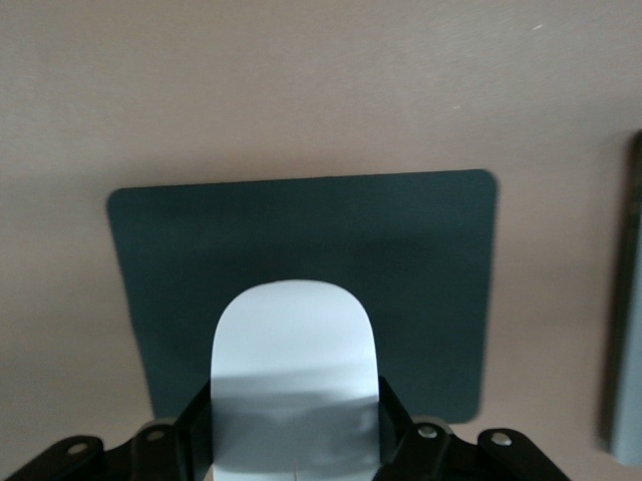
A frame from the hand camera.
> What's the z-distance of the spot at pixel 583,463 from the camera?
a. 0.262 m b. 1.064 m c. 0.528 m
a
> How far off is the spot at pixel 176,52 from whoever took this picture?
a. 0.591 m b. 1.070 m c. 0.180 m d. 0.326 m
c
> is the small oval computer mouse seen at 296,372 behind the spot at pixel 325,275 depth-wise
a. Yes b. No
b
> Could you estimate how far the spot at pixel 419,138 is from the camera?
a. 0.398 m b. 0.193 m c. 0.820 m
b
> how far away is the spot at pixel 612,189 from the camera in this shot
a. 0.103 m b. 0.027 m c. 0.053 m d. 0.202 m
d
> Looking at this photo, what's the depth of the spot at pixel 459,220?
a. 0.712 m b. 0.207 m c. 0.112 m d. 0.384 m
b
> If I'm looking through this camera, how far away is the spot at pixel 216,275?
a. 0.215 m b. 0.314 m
a
